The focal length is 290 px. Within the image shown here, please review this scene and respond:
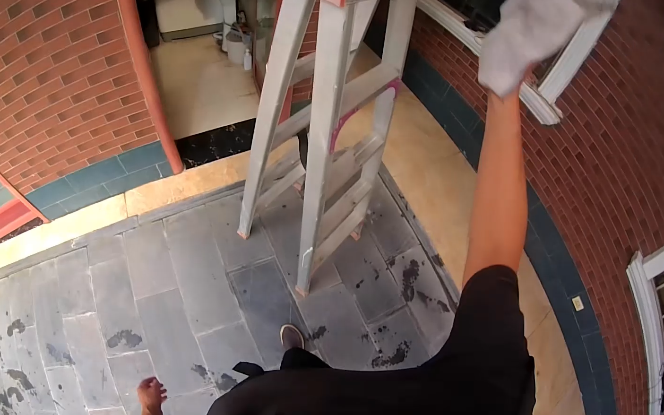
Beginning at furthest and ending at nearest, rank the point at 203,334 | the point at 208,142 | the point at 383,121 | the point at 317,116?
the point at 208,142
the point at 203,334
the point at 383,121
the point at 317,116

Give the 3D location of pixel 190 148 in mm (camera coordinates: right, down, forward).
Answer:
(-945, -388, 1741)

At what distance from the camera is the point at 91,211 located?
1424 millimetres

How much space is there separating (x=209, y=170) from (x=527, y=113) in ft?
6.964

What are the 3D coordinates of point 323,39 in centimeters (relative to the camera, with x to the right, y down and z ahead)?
(-1.0, -31.8, 48.6)

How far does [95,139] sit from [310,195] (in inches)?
48.76

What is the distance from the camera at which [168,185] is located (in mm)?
1631

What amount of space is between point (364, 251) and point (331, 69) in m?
1.307

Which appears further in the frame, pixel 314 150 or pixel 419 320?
pixel 419 320

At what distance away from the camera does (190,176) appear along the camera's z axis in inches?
66.69

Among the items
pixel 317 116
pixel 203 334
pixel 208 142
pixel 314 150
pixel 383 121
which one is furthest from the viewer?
pixel 208 142

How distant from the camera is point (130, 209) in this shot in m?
1.485

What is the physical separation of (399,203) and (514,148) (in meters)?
1.579

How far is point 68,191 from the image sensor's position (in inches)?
48.76

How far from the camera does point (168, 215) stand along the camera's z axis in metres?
1.573

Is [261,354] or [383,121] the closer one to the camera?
[383,121]

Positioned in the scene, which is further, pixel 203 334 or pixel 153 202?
pixel 153 202

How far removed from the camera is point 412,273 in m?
1.717

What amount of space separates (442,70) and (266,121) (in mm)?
1912

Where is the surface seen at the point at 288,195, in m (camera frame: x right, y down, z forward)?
(-0.260, -0.069, 1.719)

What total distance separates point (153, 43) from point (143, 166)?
1718 mm

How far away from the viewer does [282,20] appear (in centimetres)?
50.4

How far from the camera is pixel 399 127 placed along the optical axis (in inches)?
83.03
